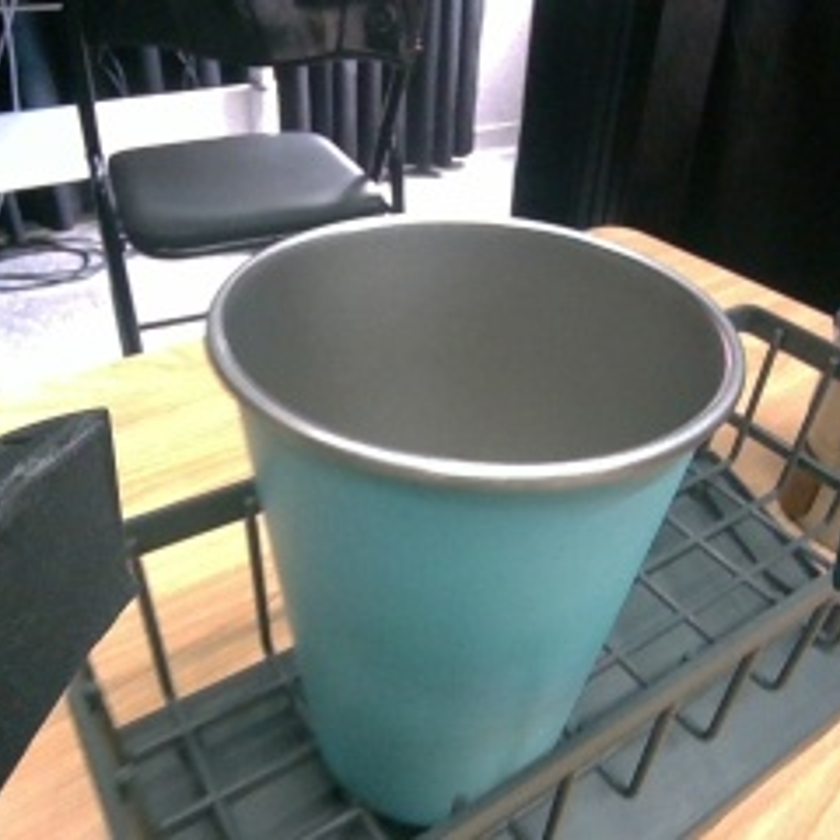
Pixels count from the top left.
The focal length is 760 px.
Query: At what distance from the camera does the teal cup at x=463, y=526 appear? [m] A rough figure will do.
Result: 0.10
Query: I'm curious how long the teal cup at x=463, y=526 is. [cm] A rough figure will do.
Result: 10
